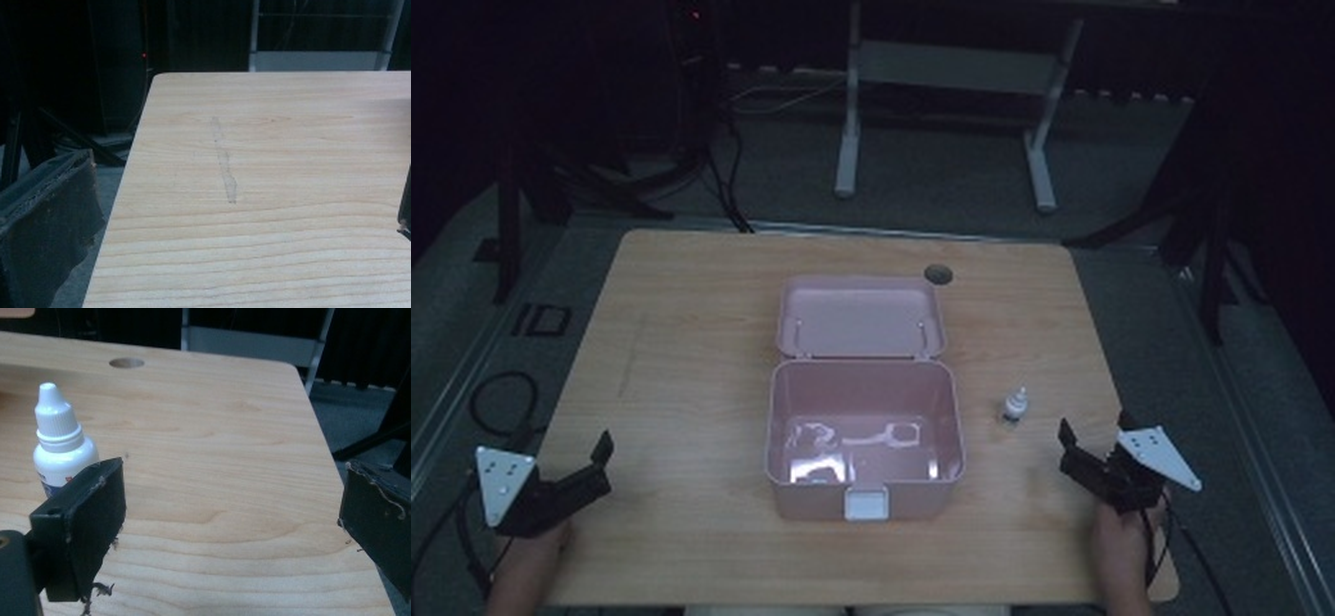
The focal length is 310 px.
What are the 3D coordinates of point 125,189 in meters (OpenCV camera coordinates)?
(-0.059, 0.026, 0.234)

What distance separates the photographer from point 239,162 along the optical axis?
0.863ft

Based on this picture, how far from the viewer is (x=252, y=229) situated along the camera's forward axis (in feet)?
0.644

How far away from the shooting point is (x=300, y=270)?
0.554 feet

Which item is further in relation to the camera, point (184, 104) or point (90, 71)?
point (90, 71)

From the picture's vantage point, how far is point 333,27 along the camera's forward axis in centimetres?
135.3

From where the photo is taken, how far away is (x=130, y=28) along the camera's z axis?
1.189 metres

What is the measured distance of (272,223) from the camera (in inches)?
7.89

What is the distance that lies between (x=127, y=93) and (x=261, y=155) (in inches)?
45.26

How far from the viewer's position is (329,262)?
173 millimetres

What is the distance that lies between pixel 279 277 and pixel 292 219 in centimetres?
4.9

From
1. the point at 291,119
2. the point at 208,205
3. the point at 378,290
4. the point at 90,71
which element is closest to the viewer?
the point at 378,290

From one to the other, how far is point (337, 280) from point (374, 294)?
0.061 feet

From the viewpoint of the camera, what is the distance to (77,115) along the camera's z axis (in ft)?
4.468

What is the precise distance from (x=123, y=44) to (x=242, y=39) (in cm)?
49.3

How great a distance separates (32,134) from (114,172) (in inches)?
14.58

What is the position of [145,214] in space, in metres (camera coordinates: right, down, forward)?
(-0.040, 0.041, 0.209)

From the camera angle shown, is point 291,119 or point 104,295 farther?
point 291,119

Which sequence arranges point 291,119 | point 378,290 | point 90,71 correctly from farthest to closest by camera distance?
point 90,71
point 291,119
point 378,290

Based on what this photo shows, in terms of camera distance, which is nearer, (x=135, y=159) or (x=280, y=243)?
(x=280, y=243)

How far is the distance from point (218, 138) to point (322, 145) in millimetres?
99

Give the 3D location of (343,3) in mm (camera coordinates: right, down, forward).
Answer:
(596, -651, 1292)

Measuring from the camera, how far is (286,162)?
0.862ft
